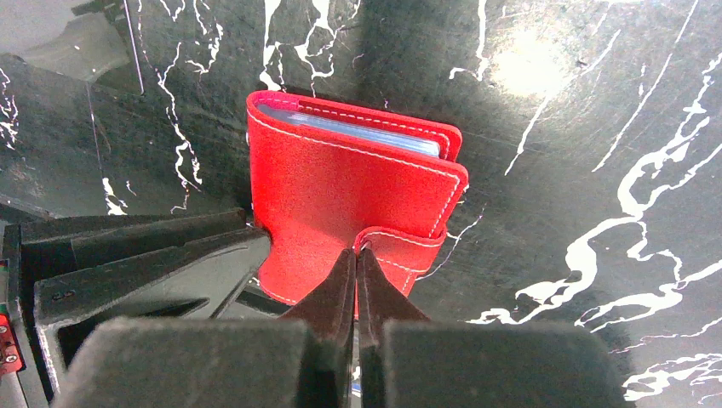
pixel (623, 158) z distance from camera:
125 millimetres
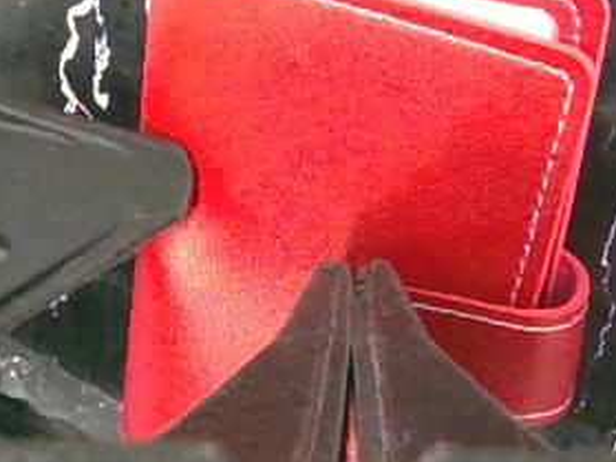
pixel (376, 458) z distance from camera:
77 millimetres
